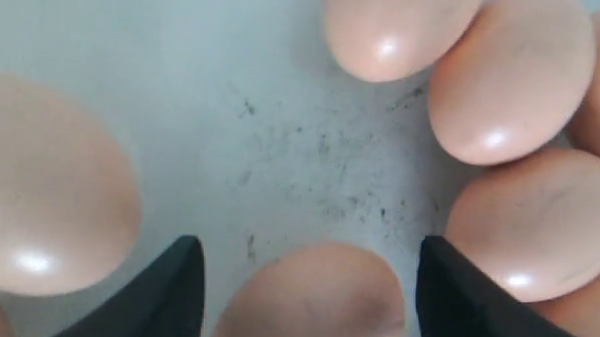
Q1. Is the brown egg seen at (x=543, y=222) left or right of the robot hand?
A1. right

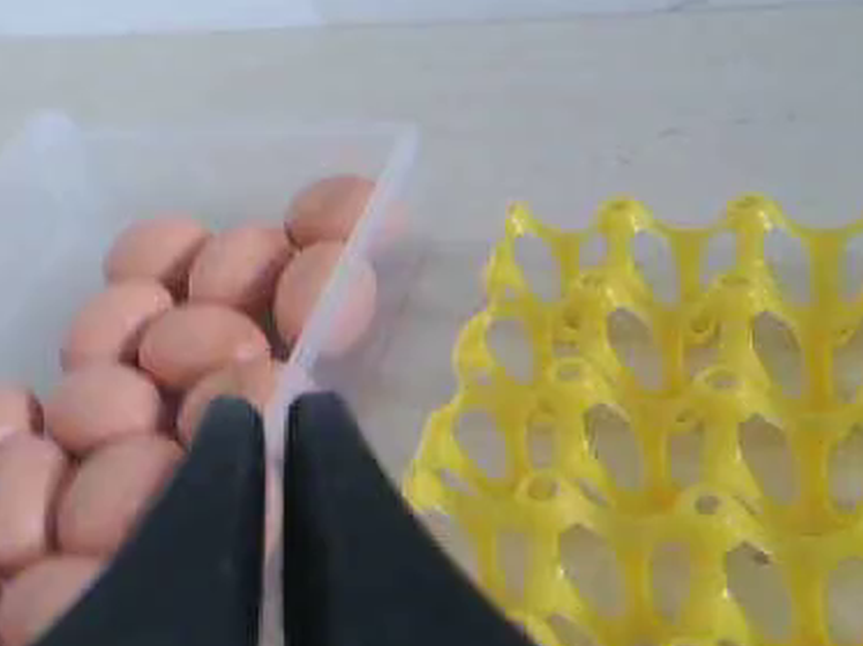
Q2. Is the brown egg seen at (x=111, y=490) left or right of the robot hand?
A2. left

